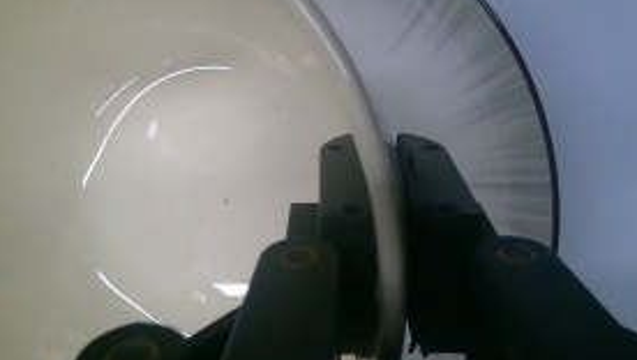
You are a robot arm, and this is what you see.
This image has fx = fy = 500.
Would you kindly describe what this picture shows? A dark robotic gripper is grasping the rim of a shiny cream-coloured dish, with a dark-rimmed round item with grey streaks behind it on a pale bluish surface.
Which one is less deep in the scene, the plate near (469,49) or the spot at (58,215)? The plate near (469,49) is in front.
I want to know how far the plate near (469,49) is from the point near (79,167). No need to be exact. It comes to 139 millimeters.
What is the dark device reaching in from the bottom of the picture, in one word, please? Gripper
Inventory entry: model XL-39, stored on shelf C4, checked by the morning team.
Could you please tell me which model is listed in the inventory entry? XL-39
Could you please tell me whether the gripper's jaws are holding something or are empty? Holding something
